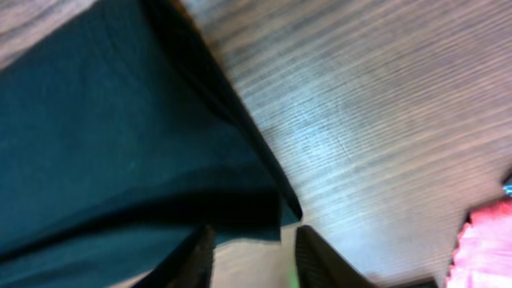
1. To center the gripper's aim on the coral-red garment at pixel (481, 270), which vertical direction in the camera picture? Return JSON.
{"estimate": "down"}
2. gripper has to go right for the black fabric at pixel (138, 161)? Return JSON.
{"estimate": false}
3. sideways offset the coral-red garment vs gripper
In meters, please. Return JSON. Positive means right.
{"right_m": 0.221}
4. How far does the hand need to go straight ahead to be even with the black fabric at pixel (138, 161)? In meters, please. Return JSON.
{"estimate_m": 0.059}
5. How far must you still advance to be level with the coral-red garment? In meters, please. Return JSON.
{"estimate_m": 0.107}
